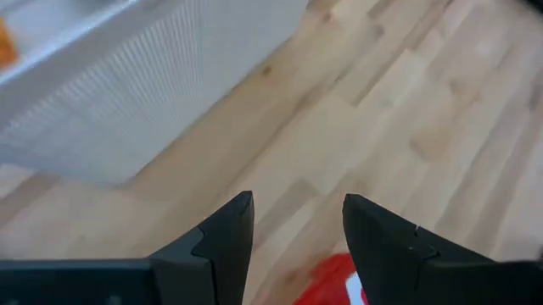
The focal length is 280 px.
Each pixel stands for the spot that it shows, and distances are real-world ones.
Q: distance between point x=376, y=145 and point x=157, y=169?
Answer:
roughly 11.3 in
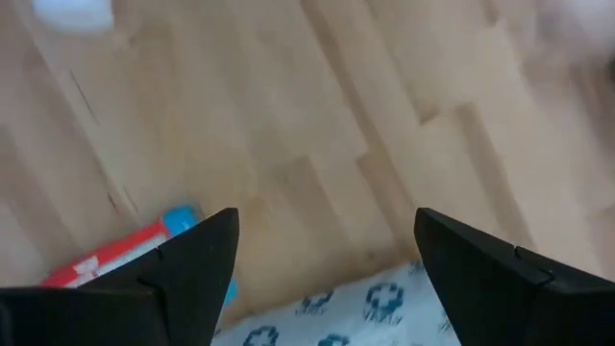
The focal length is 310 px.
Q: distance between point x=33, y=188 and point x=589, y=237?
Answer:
roughly 16.7 in
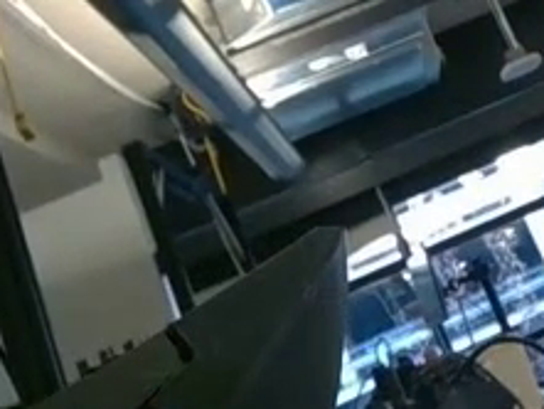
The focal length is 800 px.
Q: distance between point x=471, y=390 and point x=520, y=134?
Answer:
roughly 164.9 in
